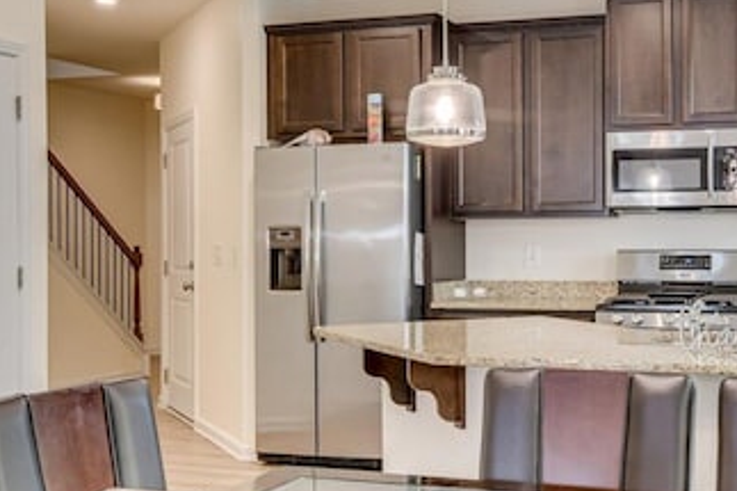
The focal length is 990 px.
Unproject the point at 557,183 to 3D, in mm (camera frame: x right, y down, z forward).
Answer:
(1026, -334, 5287)

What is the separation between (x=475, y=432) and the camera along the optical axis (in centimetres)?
311

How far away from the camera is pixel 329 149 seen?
523 cm

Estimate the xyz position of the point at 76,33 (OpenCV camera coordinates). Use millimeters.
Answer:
(-2060, -1512, 7242)

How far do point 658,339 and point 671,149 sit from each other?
2.28 metres

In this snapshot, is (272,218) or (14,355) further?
(272,218)

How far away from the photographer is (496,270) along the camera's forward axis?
5765 mm

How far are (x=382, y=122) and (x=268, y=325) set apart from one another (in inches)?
49.3

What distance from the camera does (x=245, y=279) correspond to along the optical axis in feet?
18.7

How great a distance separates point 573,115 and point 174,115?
3065mm

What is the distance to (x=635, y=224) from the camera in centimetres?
542

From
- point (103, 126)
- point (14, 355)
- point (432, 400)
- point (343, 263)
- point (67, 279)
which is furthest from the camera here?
point (103, 126)

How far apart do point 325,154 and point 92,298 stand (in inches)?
148

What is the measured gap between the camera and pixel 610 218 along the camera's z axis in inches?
214

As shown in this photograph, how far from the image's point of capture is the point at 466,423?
3.08 meters

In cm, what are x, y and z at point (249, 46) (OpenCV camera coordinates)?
(-66, -112, 563)

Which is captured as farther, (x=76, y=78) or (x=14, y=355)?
(x=76, y=78)

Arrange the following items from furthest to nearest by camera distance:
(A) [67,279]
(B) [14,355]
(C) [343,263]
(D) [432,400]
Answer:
1. (A) [67,279]
2. (C) [343,263]
3. (B) [14,355]
4. (D) [432,400]

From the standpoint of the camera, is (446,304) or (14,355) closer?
(14,355)

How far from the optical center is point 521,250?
5704 millimetres

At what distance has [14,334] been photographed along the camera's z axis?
4384 mm

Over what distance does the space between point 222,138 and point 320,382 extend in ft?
5.63

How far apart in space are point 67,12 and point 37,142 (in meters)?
2.40
